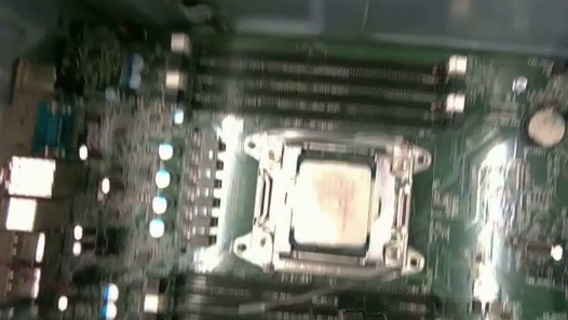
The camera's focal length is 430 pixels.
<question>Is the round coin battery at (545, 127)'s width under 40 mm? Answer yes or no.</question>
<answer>Yes.</answer>
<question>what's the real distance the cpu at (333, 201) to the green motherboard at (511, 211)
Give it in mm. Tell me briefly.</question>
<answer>I'd say 100 mm.</answer>
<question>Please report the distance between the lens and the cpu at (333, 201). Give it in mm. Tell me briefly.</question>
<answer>230 mm or so.</answer>
